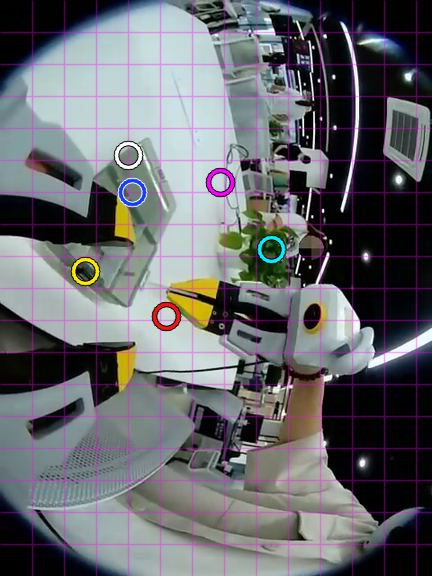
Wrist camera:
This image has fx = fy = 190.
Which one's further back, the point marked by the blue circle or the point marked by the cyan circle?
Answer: The point marked by the cyan circle.
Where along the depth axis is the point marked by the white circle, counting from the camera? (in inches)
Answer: 7.9 inches.
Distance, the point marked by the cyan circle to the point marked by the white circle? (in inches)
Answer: 22.9 inches.
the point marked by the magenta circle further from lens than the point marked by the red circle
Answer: Yes.
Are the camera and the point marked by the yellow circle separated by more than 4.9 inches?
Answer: Yes.
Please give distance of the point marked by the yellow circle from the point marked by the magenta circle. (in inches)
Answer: 26.8 inches.
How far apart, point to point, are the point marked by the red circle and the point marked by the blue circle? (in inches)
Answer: 11.2 inches.
